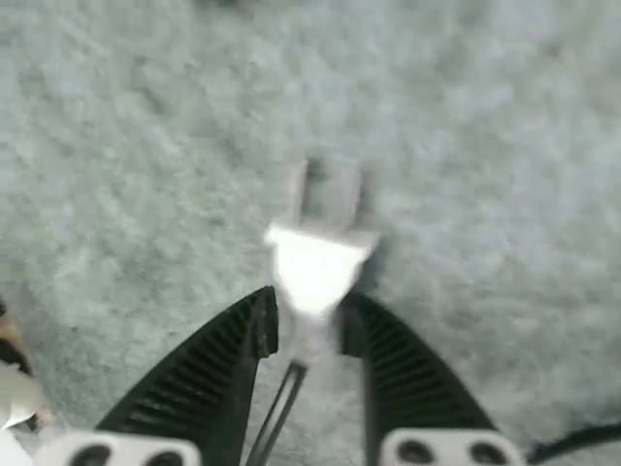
Need depth of the point at x=36, y=243 from the camera.
Answer: Looks like 0.152 meters.
Please tell me whether the point at x=472, y=90 or the white plug at pixel x=316, y=258 is farther from the camera.
Answer: Farther: the white plug at pixel x=316, y=258
Now find how far the white plug at pixel x=316, y=258 is from the point at x=16, y=27.
Answer: I get 0.094 meters.
